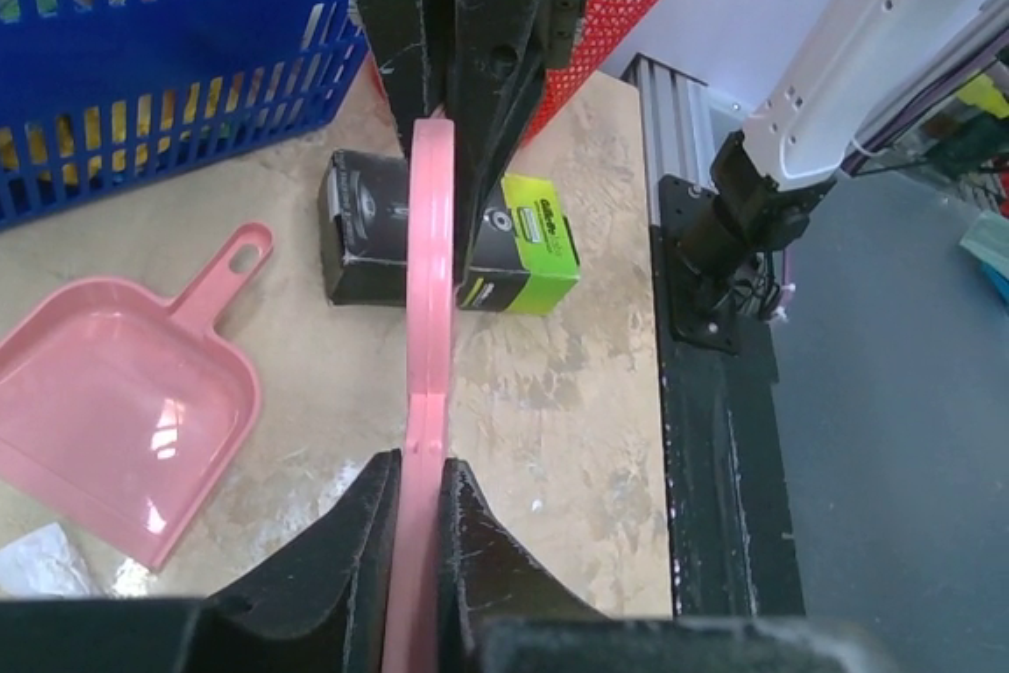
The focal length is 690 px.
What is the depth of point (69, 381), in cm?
39.5
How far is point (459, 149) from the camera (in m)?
0.20
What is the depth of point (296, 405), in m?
0.44
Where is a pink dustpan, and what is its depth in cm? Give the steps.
Pixel: (116, 407)
Edge pixels: (49, 298), (247, 430)
Apparent size = √((247 - 49)² + (430 - 298)²) = 238 px
True size ≈ 13.5 cm
Distance from the camera = focal length · true size / apparent size = 690 · 13.5 / 238 = 39.1 cm
